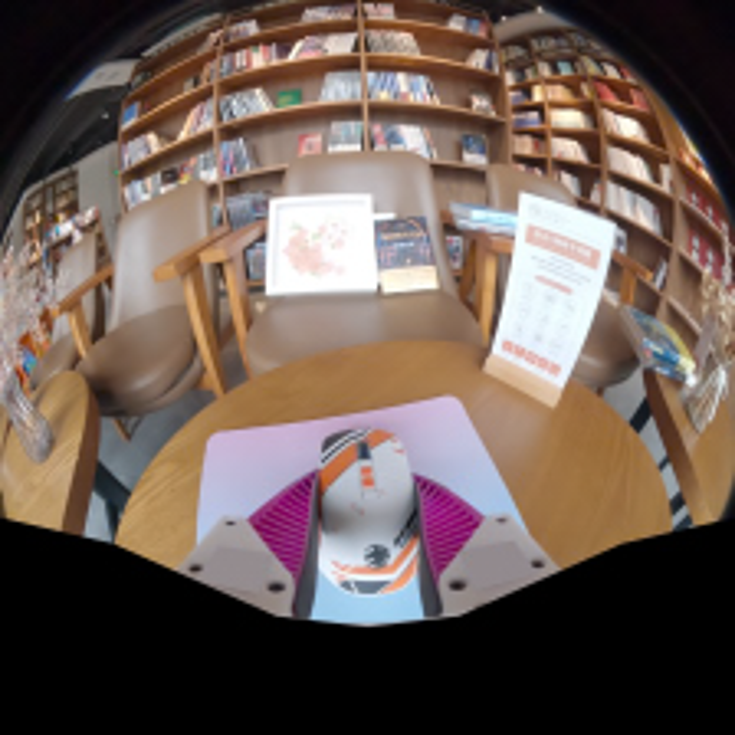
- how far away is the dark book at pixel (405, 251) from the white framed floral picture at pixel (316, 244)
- about 23.1 cm
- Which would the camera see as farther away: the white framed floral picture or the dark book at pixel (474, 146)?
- the dark book
